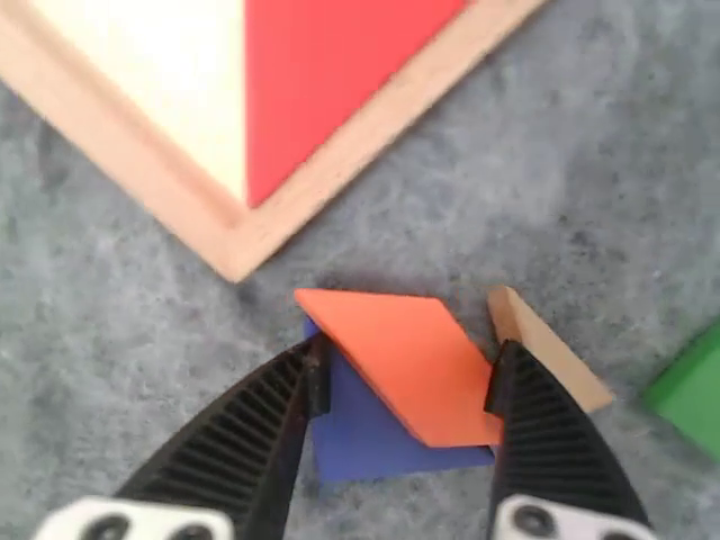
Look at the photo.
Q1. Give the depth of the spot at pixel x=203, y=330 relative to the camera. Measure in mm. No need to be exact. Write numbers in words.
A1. One hundred twenty-three millimetres

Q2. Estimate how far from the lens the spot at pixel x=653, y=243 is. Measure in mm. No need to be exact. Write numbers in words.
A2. One hundred twenty-eight millimetres

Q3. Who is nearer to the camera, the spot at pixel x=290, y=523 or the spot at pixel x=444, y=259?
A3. The spot at pixel x=444, y=259

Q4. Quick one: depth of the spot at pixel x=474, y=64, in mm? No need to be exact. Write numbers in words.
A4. One hundred eleven millimetres

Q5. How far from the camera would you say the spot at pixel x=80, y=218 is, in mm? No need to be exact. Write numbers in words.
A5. One hundred twelve millimetres

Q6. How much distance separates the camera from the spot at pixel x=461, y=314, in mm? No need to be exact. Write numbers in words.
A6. One hundred thirty millimetres

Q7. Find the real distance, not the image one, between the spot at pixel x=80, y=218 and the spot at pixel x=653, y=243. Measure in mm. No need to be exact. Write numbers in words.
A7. One hundred thirty-five millimetres

